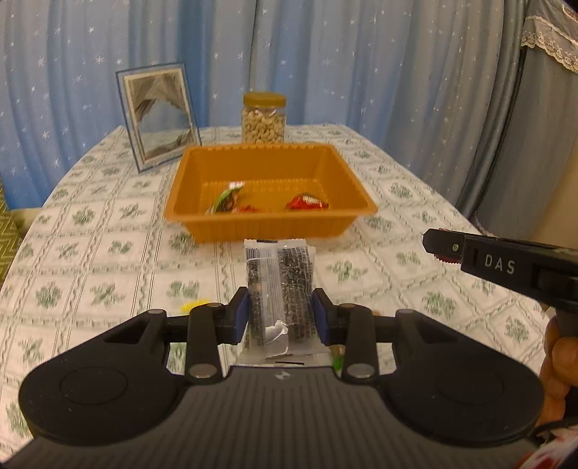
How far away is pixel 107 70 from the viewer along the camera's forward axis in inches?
23.11

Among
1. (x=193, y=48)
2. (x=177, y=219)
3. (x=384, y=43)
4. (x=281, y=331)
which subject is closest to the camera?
(x=281, y=331)

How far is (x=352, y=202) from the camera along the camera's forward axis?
386mm

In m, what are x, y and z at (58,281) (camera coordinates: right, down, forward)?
(-0.302, 0.072, 0.266)

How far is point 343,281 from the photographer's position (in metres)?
0.318

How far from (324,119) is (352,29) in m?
0.336

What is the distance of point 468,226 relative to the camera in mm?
425

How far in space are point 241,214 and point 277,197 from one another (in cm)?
15.2

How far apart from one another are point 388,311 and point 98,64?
0.950 m

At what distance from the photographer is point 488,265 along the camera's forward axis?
0.316 ft

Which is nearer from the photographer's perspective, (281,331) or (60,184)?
(281,331)

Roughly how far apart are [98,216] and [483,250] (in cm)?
49.3

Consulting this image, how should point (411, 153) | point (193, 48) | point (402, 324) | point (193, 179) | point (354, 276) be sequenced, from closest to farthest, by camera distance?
point (402, 324)
point (354, 276)
point (193, 179)
point (193, 48)
point (411, 153)

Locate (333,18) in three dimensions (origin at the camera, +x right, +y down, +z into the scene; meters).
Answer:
(0.162, -0.659, 0.641)

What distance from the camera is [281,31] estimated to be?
2.227 feet

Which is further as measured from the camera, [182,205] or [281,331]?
[182,205]

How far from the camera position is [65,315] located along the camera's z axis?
9.10 inches

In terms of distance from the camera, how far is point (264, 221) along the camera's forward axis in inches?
12.97

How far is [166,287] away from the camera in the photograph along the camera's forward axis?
290mm

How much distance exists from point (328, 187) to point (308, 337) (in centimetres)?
35.8

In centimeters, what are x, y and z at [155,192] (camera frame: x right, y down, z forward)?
(-22.8, -6.5, 44.5)

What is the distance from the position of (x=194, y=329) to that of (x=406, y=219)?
0.431m

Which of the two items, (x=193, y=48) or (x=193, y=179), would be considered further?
(x=193, y=48)
